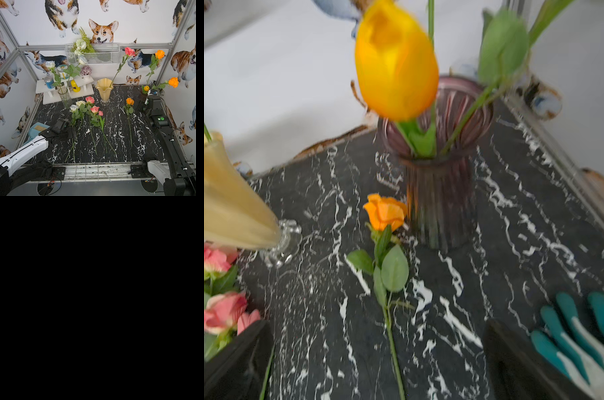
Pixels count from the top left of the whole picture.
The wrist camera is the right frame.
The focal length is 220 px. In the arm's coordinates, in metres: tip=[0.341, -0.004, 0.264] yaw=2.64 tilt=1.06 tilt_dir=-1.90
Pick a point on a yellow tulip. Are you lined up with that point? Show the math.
Yellow tulip: at (394, 65)
Spot straight below the gripper: (435, 349)
Gap right in the image ~ 0.025 m, ignoring height (the point only appears left of the landing spot because of the viewpoint)
Gap up in the image ~ 0.063 m
Image right, in the arm's axes = (cos(yaw), sin(yaw)) = (cos(2.64), sin(2.64)) = (-0.877, 0.481)
Image up, in the arm's axes = (-sin(yaw), cos(yaw)) = (-0.481, -0.877)
Move = gap right * image right + gap up * image up = 0.025 * (-0.877, 0.481) + 0.063 * (-0.481, -0.877) = (-0.052, -0.043) m
New position = tip + move = (0.341, -0.004) + (-0.052, -0.043) = (0.289, -0.047) m
Length of the move = sqrt((-0.052)**2 + (-0.043)**2) = 0.067 m
Lined up (within 0.02 m)? 0.067 >= 0.02, so no
